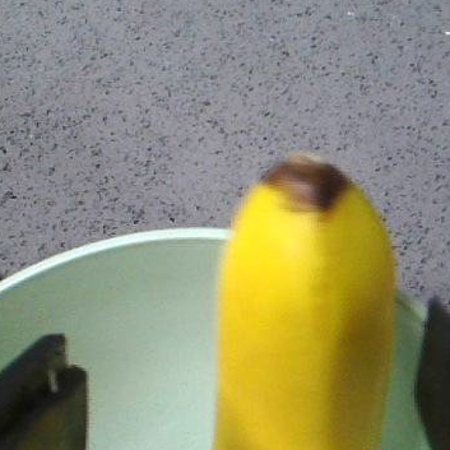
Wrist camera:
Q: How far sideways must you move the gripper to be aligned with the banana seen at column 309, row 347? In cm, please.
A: right 1.0 cm
